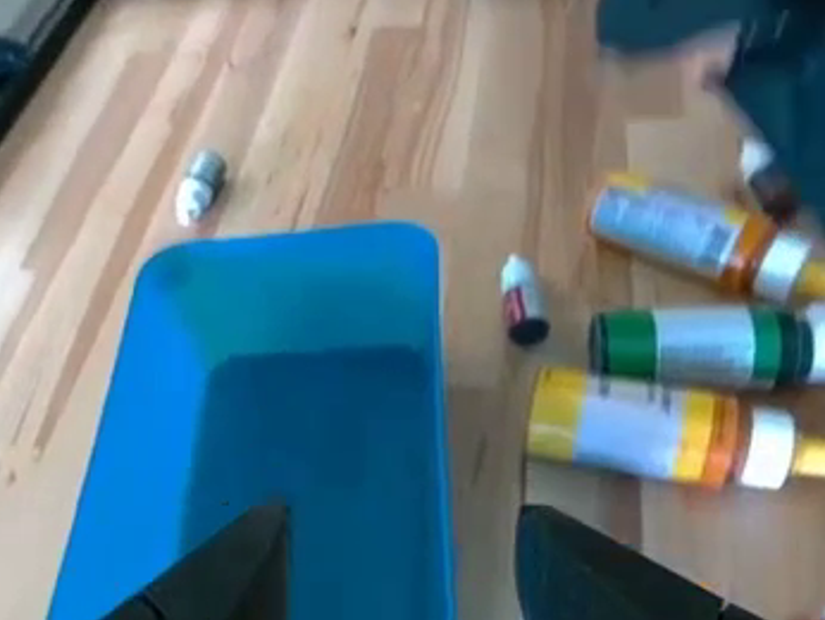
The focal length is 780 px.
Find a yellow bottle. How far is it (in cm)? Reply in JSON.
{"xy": [642, 428], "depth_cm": 28.4}
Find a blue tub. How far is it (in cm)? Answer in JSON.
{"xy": [277, 380], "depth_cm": 36.2}
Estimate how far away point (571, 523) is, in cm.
9.7
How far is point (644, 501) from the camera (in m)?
0.300
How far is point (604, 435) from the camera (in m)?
0.288
